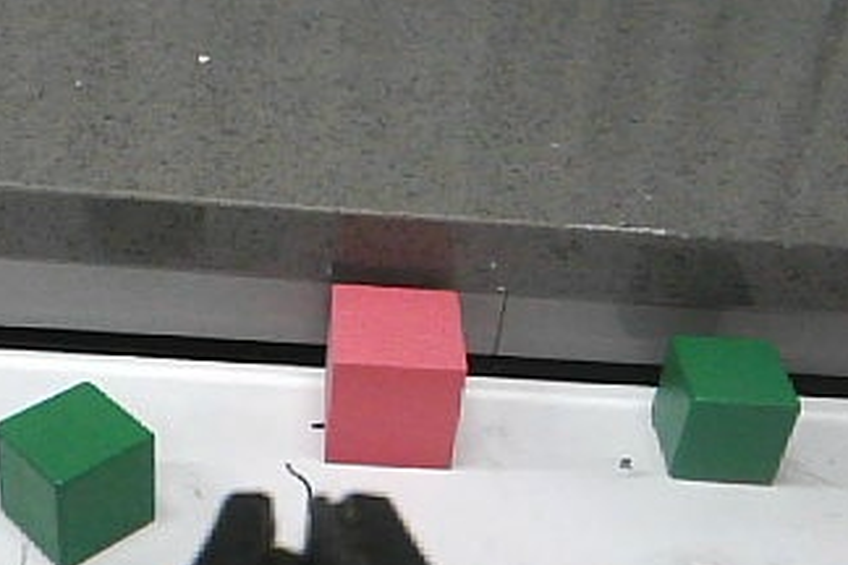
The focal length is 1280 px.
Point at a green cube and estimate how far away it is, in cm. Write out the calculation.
Position in the image: (77, 459)
Edges: (7, 511), (148, 430)
Span in the image = √((148 - 7)² + (511 - 430)²) = 163 px
Real span ≈ 7.0 cm
Depth = focal length · real span / span in the image = 1280 · 7.0 / 163 = 55.0 cm
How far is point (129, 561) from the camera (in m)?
0.54
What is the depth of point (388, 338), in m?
0.57
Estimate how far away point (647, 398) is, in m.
0.65
